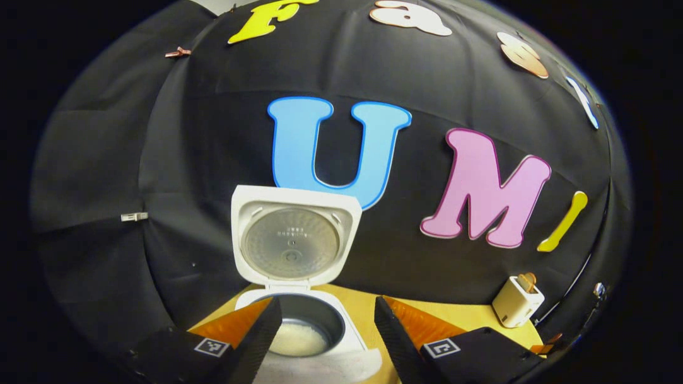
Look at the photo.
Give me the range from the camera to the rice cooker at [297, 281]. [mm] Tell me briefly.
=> Estimated at 408 millimeters.
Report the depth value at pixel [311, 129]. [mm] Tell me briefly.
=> Maybe 444 millimeters.
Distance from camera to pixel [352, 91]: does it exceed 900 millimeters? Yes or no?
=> No.
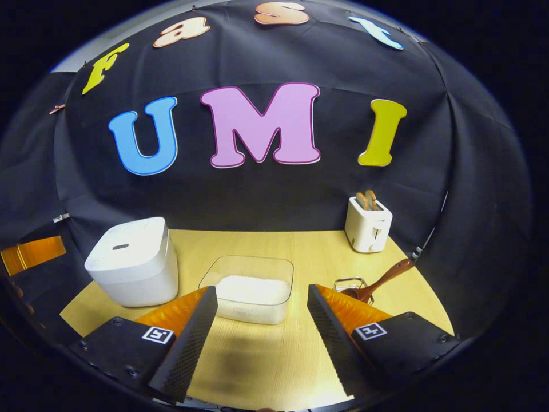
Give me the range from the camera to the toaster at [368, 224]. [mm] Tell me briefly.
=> Estimated at 558 millimeters.
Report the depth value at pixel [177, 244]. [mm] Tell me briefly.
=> Maybe 673 millimeters.
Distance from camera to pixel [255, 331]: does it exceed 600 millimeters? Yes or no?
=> No.
